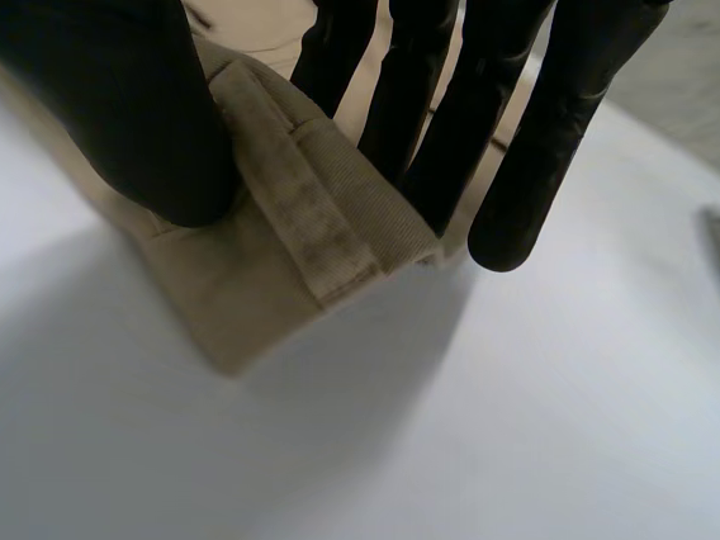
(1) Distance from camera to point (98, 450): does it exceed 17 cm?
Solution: no
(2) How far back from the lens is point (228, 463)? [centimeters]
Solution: 10.0 cm
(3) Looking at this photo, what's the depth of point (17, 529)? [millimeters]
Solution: 78 mm
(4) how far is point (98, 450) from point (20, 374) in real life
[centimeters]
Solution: 2.1 cm
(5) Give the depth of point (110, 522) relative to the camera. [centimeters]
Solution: 8.4 cm
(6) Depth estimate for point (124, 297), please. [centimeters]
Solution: 11.4 cm
